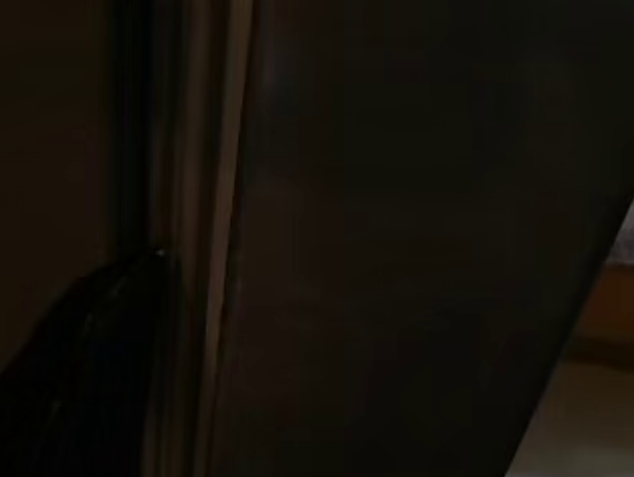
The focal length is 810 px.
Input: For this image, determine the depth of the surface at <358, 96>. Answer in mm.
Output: About 84 mm from the camera.
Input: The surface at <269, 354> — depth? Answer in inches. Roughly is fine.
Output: 4 in or so.
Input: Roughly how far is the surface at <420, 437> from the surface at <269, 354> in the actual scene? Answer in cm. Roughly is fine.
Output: roughly 3 cm
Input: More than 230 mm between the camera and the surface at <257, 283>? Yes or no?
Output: no
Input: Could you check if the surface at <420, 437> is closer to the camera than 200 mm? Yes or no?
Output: yes
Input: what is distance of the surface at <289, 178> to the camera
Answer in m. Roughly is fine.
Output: 0.09 m from the camera.
